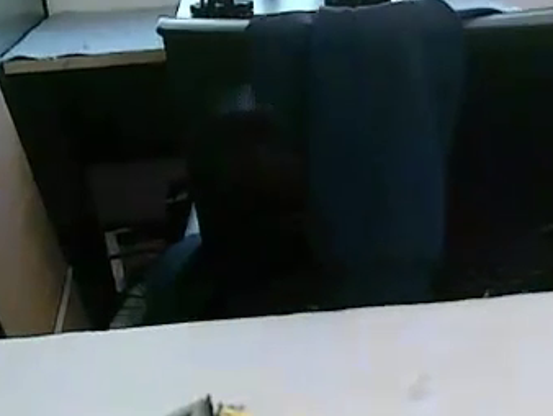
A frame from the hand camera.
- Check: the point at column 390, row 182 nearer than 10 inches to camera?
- Nope
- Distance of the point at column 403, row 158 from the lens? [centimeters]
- 64.3 centimeters, roughly.
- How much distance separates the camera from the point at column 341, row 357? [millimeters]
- That's 468 millimeters.
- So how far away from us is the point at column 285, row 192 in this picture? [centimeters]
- That's 75.6 centimeters.
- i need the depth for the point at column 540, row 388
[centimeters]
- 41.4 centimeters from the camera.
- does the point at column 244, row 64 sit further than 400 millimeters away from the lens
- Yep
